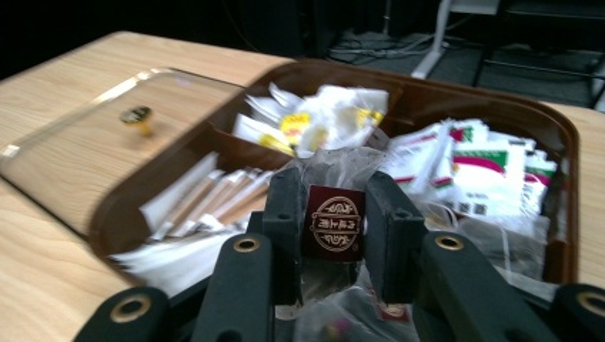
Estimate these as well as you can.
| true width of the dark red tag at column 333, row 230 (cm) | 1.6 |
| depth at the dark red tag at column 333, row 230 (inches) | 3.6 |
